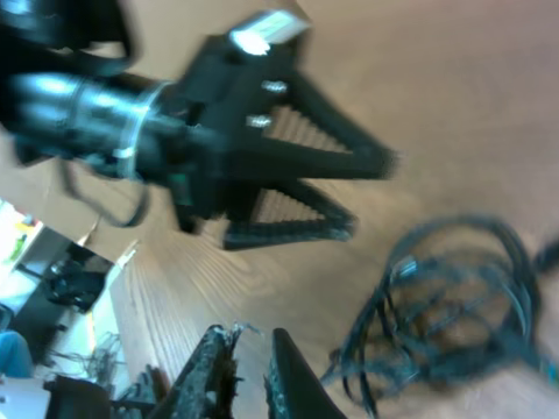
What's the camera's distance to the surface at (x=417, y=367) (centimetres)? Looks like 29.2cm.
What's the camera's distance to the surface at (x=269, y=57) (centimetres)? Looks like 16.9cm.
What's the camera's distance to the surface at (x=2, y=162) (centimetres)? Looks like 72.5cm.
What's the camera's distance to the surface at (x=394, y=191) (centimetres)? Looks like 42.3cm.
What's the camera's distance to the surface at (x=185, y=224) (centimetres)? Looks like 21.7cm.
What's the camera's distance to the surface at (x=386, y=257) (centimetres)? Looks like 38.1cm.
